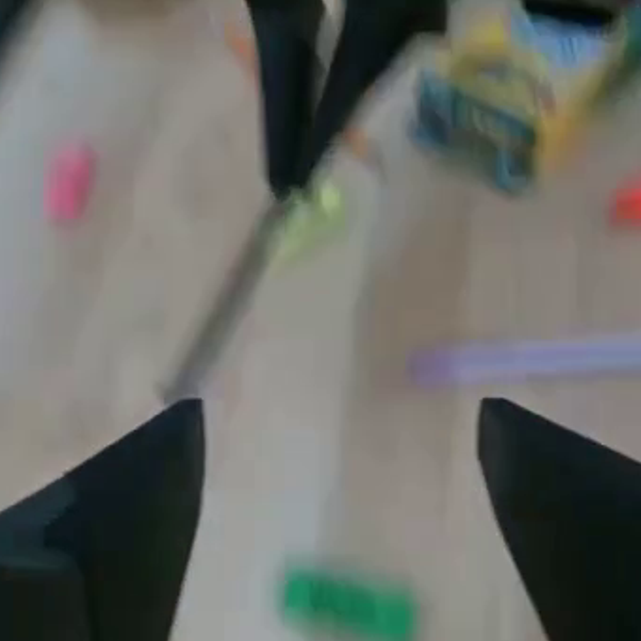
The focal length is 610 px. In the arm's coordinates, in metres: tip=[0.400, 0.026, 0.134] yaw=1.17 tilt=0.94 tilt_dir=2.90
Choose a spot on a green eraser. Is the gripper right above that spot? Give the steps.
Green eraser: at (353, 606)
Going straight down, the gripper lands at: (399, 574)
Gap right in the image: about -0.017 m
Gap up in the image: about -0.011 m
Image right, in the arm's axes = (cos(yaw), sin(yaw)) = (cos(1.17), sin(1.17)) = (0.390, 0.921)
Image up, in the arm's axes = (-sin(yaw), cos(yaw)) = (-0.921, 0.390)
Move = gap right * image right + gap up * image up = -0.017 * (0.390, 0.921) + (-0.011) * (-0.921, 0.390) = (0.004, -0.020) m
Goal = tip + move = (0.400, 0.026) + (0.004, -0.020) = (0.404, 0.006) m
Distance to move = sqrt(0.004^2 + (-0.020)^2) = 0.02040 m
Lined up (within 0.02 m)? 0.02040 >= 0.02, so no
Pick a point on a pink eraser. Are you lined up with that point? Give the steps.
Pink eraser: at (68, 178)
Going straight down, the gripper lands at: (399, 574)
Gap right in the image: about -0.173 m
Gap up in the image: about 0.227 m
Image right, in the arm's axes = (cos(yaw), sin(yaw)) = (cos(1.17), sin(1.17)) = (0.390, 0.921)
Image up, in the arm's axes = (-sin(yaw), cos(yaw)) = (-0.921, 0.390)
Move = gap right * image right + gap up * image up = -0.173 * (0.390, 0.921) + 0.227 * (-0.921, 0.390) = (-0.277, -0.071) m
Goal = tip + move = (0.400, 0.026) + (-0.277, -0.071) = (0.123, -0.045) m
Distance to move = sqrt((-0.277)^2 + (-0.071)^2) = 0.286 m
Lined up (within 0.02 m)? 0.286 >= 0.02, so no
